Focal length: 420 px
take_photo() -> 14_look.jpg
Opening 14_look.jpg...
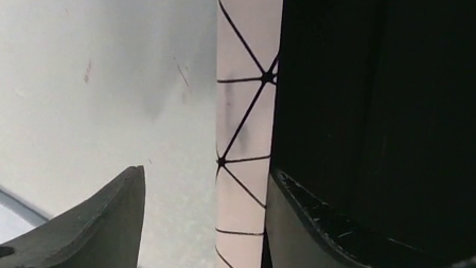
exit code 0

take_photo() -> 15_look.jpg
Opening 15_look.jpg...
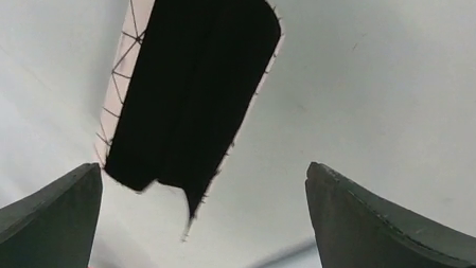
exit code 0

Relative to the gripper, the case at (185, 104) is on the left.
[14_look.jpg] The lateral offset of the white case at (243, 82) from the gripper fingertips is 0.012 m to the right.
